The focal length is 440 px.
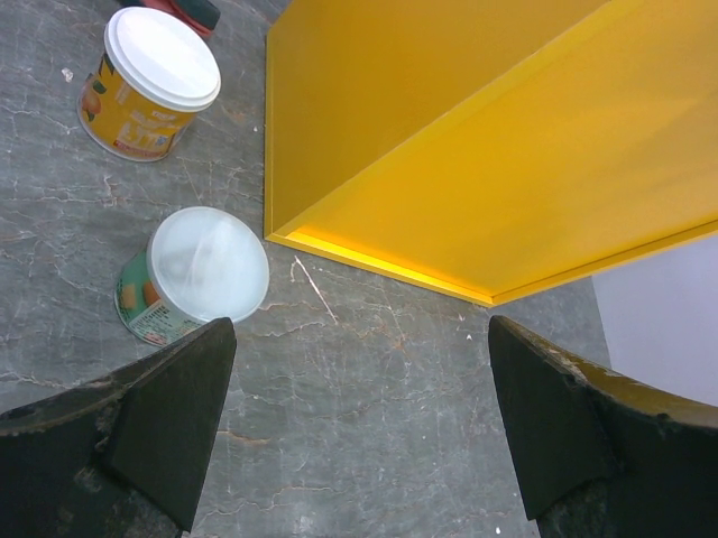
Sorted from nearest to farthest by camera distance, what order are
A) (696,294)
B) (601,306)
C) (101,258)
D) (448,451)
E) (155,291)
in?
(155,291) < (101,258) < (448,451) < (696,294) < (601,306)

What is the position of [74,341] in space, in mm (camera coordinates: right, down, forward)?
(-161, 40, 239)

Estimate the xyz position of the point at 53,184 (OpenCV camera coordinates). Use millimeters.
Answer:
(-186, -50, 258)

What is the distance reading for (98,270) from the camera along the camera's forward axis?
10.21 inches

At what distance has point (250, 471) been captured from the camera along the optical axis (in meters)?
0.283

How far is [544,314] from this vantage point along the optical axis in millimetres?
712

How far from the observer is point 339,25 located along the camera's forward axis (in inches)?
13.57

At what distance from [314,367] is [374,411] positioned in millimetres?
72

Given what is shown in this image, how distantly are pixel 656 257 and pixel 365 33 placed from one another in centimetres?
89.6

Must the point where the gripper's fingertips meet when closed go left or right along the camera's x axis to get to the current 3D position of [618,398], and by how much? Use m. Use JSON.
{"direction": "right", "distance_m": 0.047}

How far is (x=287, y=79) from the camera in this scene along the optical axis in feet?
1.280

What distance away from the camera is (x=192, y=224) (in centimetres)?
23.6

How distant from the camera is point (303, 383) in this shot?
33.5 cm

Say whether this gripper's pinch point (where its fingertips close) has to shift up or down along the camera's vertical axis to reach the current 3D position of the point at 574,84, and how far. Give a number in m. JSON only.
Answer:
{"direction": "up", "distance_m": 0.118}

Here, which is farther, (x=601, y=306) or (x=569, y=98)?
(x=601, y=306)

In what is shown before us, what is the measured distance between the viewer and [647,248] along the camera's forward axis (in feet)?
1.485

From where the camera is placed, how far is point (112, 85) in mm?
248

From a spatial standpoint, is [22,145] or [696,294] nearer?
[22,145]

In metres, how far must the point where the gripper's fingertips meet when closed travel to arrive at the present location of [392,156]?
0.152

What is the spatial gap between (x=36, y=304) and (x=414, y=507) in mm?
319

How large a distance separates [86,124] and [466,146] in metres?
0.243

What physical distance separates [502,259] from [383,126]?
9.45 inches

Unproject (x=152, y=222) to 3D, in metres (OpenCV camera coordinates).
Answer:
(-0.144, -0.031, 0.294)

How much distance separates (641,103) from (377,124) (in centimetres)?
15.5

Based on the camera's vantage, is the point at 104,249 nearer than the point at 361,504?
Yes

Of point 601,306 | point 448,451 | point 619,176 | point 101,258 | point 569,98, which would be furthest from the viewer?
point 601,306

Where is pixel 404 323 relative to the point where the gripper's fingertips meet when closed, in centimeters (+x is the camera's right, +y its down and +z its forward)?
(4.2, 3.7, 29.9)
